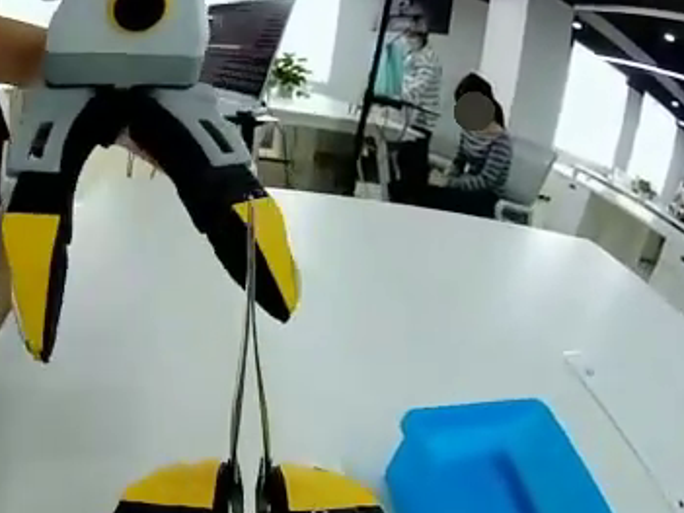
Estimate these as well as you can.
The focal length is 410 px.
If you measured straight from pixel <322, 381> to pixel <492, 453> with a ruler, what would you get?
~14.5 centimeters
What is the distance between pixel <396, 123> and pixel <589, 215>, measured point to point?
Best guess: 167.3 centimeters.
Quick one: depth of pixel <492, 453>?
Depth: 26.8 centimeters.
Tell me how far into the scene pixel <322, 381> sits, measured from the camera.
The camera is 31.0 centimeters from pixel <322, 381>.
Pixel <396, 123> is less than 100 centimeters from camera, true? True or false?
False
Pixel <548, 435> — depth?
The depth is 24.5 centimeters.
